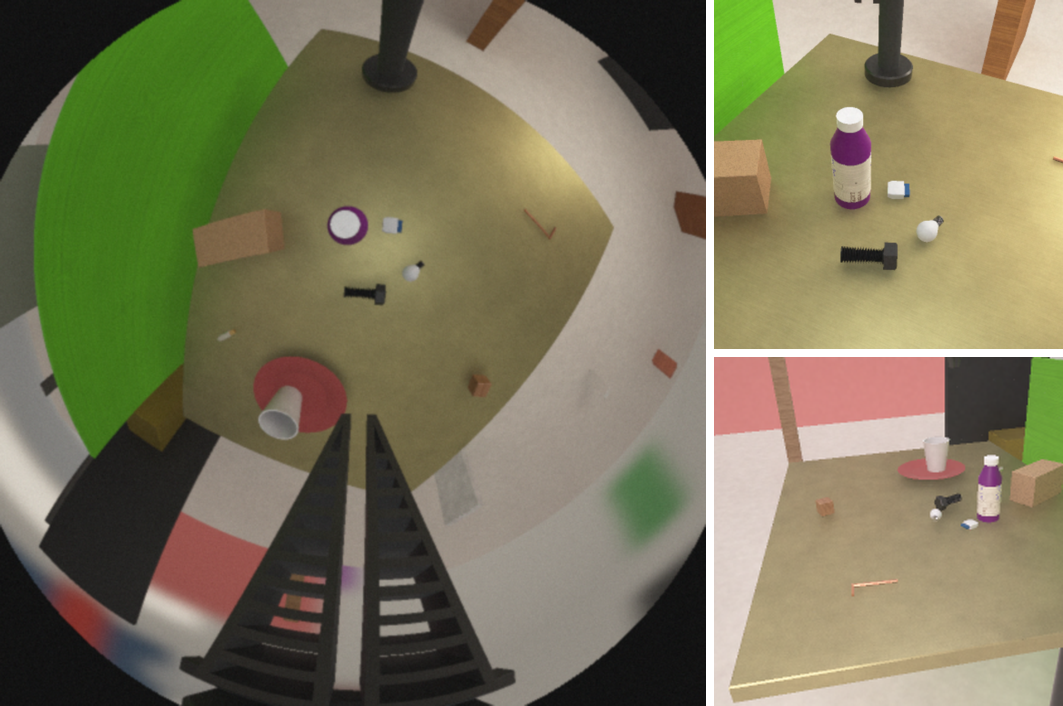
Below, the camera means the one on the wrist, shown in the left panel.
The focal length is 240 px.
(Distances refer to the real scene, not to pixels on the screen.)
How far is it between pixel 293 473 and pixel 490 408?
5.451 ft

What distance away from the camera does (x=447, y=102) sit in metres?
0.23

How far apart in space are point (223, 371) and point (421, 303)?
1.428 ft

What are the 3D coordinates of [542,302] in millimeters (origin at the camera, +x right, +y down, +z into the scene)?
(384, -103, 382)

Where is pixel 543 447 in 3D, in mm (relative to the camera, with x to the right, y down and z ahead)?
(1647, 810, 1543)

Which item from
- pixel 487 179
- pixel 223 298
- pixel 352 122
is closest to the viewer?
pixel 352 122

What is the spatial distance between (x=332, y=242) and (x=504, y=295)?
32.5 cm

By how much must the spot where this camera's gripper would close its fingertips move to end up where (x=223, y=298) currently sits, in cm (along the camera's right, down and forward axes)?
(-24.9, -13.8, 29.7)

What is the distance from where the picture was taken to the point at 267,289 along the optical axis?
1.325 ft

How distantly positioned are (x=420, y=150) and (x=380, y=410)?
506 millimetres

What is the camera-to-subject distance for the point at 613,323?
39.17 inches

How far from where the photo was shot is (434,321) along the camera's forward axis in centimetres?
42.0

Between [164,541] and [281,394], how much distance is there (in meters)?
0.97

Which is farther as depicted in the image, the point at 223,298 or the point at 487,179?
the point at 223,298

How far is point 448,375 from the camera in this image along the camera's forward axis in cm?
47.0

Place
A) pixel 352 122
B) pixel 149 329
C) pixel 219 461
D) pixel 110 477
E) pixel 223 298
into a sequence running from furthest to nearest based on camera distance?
pixel 219 461 → pixel 110 477 → pixel 149 329 → pixel 223 298 → pixel 352 122

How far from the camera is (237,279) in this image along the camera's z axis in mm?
396

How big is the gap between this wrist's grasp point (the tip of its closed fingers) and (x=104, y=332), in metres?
0.55

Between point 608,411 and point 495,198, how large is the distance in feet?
8.52

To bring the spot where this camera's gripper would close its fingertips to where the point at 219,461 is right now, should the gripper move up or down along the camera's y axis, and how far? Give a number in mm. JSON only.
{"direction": "down", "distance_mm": 912}

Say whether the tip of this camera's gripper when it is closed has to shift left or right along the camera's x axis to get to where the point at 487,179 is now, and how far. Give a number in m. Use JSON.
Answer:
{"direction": "right", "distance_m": 0.221}

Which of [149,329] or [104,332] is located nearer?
[104,332]

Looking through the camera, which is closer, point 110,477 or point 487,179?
point 487,179

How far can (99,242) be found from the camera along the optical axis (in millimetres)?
214

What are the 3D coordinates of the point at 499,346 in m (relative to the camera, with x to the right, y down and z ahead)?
(0.298, -0.014, 0.434)

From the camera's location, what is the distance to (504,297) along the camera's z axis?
0.39 metres

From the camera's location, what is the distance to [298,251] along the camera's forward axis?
0.37 metres
